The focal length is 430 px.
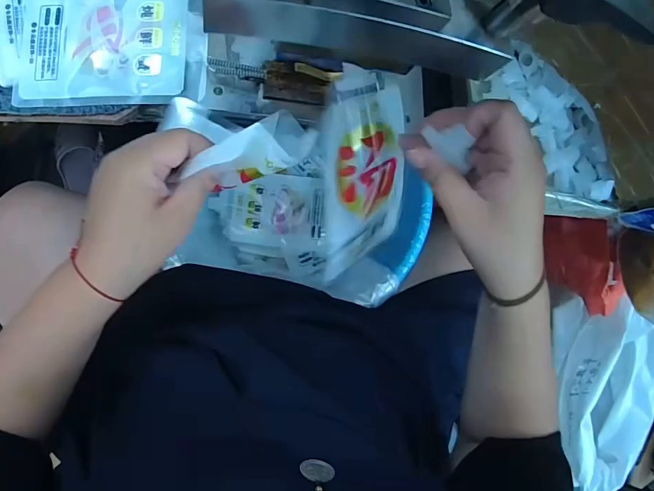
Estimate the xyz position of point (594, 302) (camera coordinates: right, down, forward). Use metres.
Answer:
(0.492, 0.103, 0.671)

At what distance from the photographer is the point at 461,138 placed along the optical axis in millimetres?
281

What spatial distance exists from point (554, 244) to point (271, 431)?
680 mm

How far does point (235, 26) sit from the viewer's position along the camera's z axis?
294mm

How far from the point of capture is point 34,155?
800 millimetres

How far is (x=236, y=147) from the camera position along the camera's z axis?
27.4 centimetres

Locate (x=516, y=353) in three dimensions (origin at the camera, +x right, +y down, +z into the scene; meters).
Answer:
(0.153, 0.083, 0.311)

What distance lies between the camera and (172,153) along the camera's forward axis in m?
0.268

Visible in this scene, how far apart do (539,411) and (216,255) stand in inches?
18.19

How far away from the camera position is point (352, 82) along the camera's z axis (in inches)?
13.12

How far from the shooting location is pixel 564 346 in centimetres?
83.4

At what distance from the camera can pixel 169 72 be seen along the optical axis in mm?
348

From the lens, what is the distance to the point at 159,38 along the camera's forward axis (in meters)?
0.339

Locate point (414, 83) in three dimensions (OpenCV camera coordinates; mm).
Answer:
(95, -163, 417)
